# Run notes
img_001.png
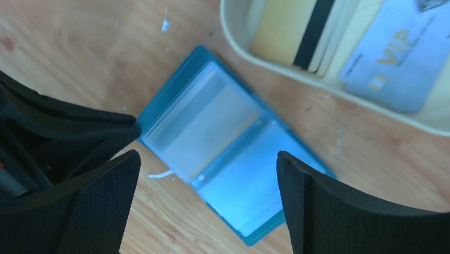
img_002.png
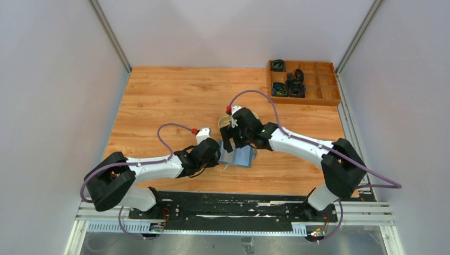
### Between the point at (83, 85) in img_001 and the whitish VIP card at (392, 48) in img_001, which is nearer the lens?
The whitish VIP card at (392, 48) in img_001

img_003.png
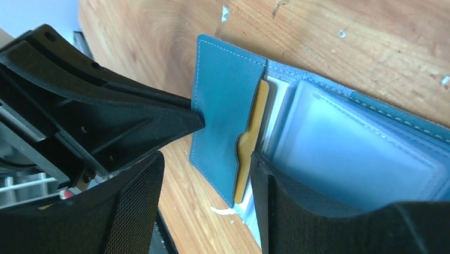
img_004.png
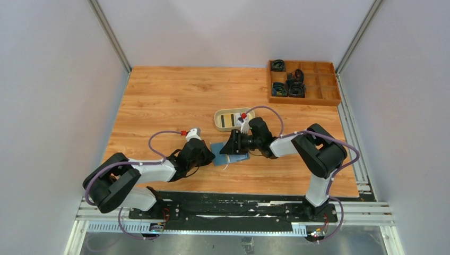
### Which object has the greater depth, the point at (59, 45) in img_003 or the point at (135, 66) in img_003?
The point at (135, 66) in img_003

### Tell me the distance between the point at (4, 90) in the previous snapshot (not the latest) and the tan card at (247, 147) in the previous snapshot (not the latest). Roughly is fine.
14 cm

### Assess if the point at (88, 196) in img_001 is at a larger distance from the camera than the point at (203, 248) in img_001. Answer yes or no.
No

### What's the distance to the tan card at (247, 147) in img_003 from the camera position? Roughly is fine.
15 cm

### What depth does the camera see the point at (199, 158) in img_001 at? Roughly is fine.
23 cm

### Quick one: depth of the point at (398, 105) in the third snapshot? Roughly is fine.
9 cm

